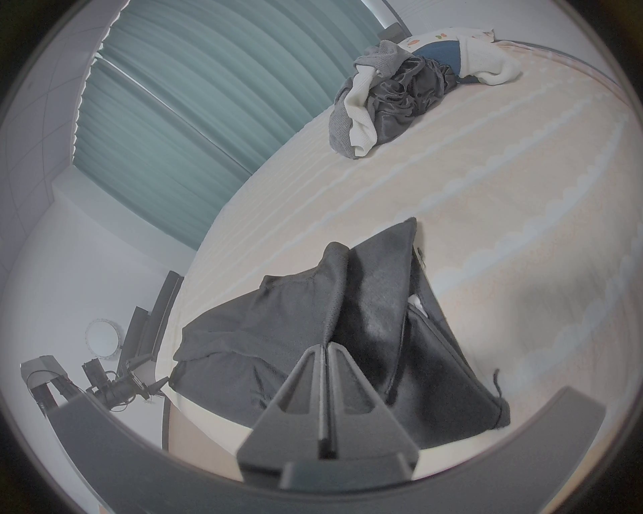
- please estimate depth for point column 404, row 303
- Looks like 102mm.
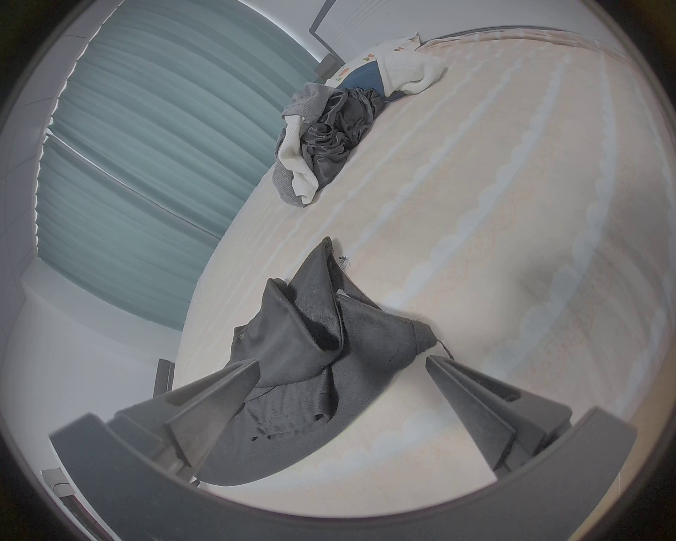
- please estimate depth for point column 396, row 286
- Looks like 136mm.
